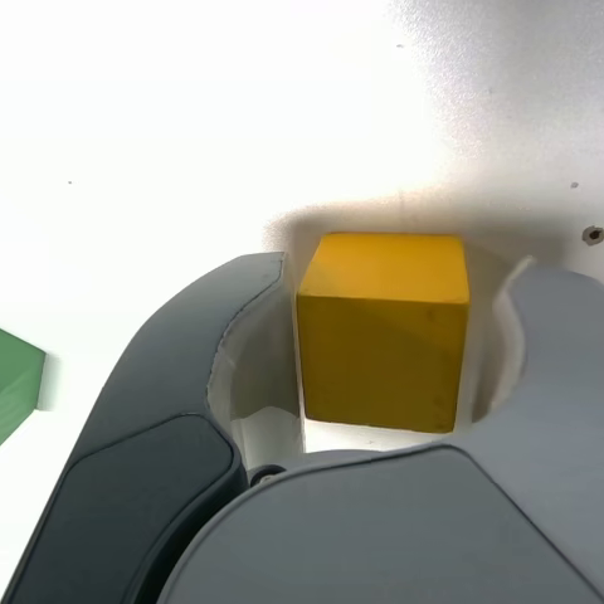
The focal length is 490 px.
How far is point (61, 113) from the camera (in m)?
0.152
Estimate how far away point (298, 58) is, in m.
0.128
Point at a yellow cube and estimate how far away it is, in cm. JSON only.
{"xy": [381, 298], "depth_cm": 11.3}
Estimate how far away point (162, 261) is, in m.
0.171
